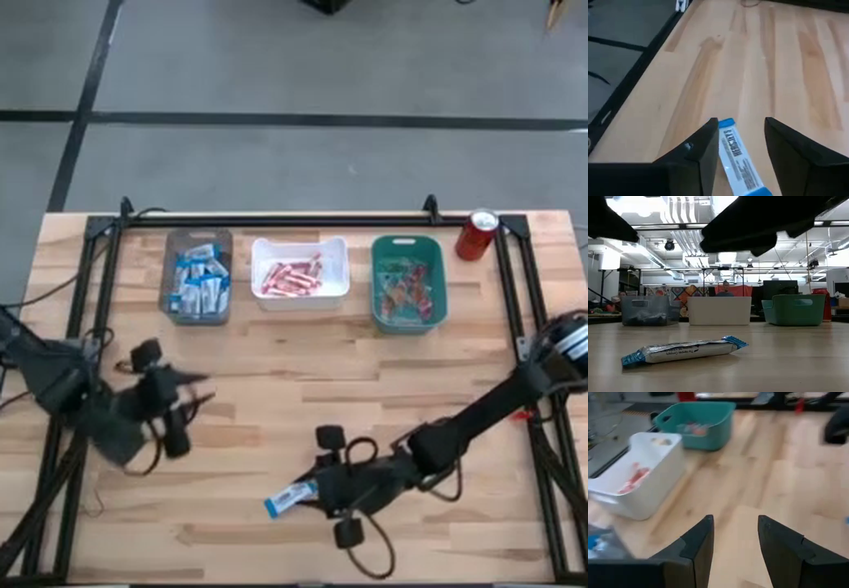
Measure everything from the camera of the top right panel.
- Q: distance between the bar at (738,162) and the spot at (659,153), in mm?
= 81
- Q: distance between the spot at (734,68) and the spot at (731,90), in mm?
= 44
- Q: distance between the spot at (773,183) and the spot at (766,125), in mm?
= 101
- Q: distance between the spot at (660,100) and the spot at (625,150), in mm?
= 67
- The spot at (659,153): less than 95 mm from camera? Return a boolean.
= false
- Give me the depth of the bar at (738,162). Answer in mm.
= 173
